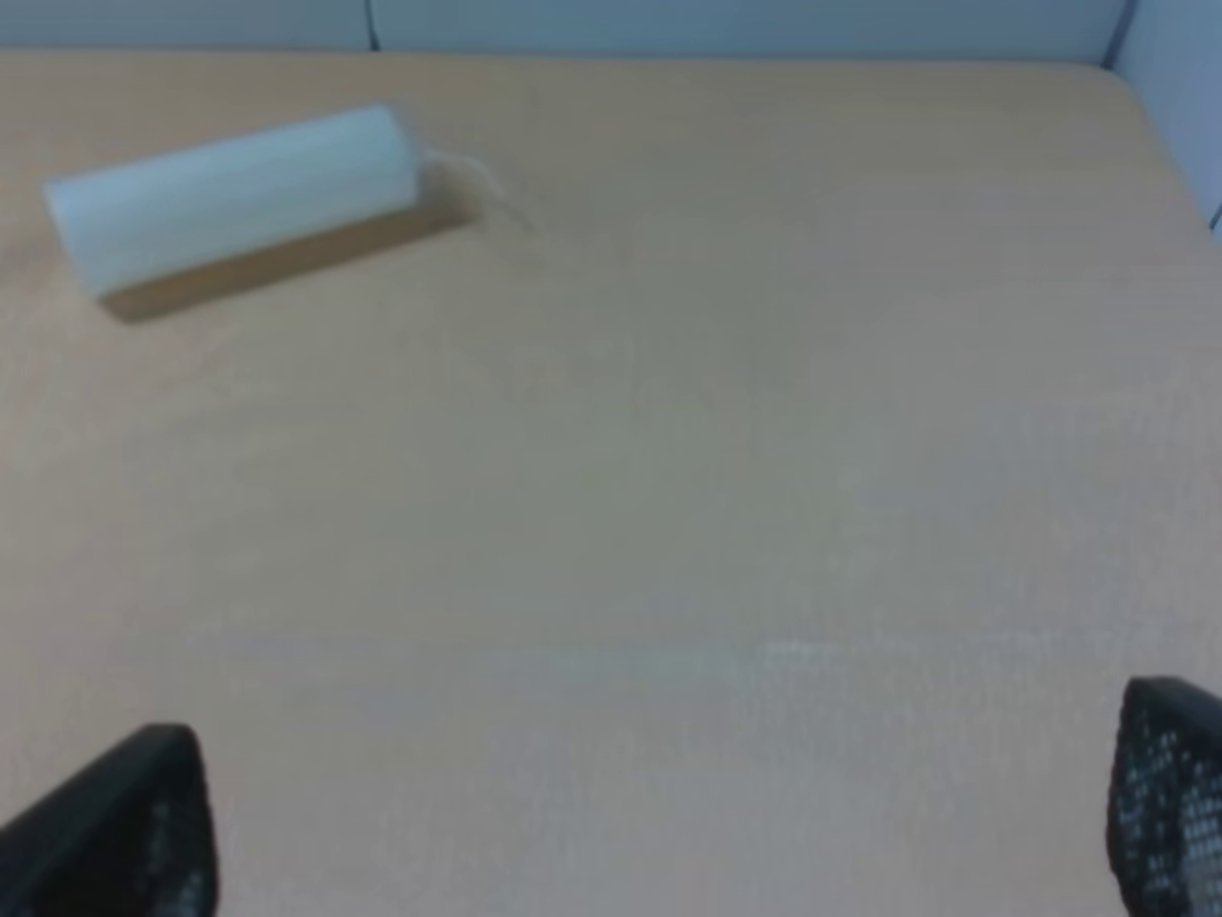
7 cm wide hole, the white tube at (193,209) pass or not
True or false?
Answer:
true
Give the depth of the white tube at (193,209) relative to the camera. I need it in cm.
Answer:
47.3 cm
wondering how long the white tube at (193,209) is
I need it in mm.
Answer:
145 mm
